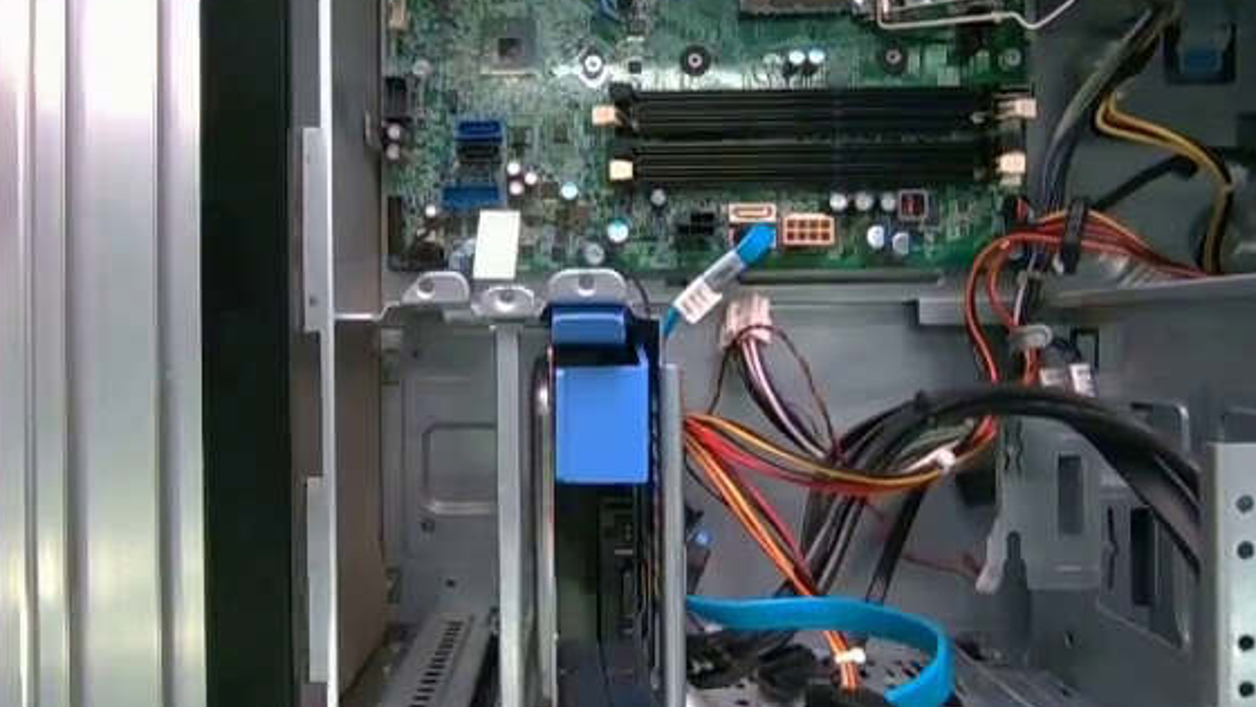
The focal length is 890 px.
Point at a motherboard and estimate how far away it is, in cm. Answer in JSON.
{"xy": [656, 50], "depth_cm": 34.2}
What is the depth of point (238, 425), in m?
0.189
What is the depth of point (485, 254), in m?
0.283
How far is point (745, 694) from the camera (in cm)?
30.4
